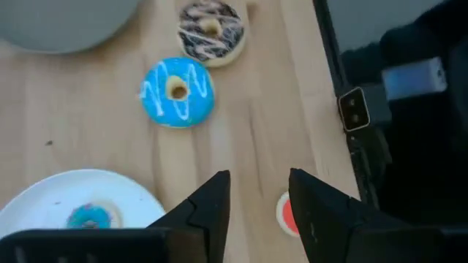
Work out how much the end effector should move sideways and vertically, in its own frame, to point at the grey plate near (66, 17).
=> It's 21.7 cm to the left and 9.1 cm up in the gripper's frame.
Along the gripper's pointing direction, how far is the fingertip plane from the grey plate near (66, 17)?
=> Approx. 21.8 cm.
